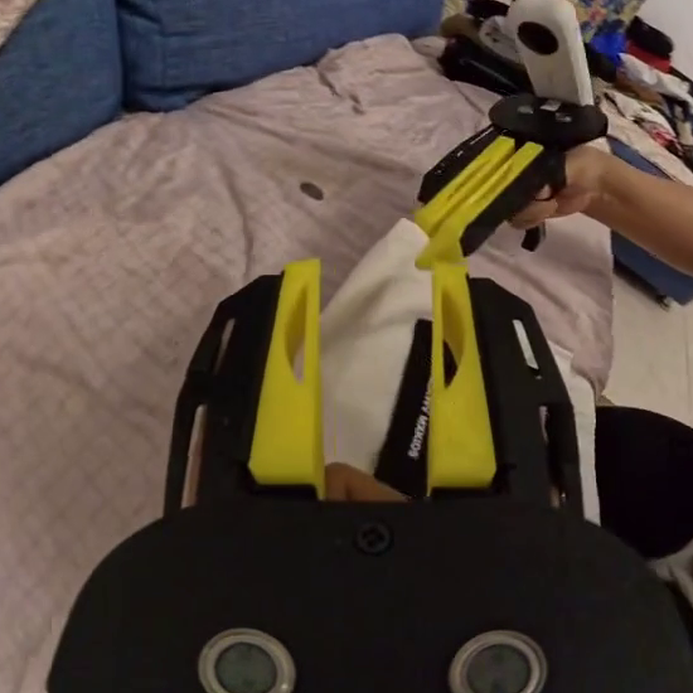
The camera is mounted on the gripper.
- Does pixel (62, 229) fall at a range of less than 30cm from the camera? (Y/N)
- N
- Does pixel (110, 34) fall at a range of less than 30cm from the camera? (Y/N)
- N
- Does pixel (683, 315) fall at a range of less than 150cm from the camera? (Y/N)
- N
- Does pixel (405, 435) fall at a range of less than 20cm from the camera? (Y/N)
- N
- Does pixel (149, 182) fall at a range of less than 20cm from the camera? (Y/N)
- N
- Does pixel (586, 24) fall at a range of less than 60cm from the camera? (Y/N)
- N
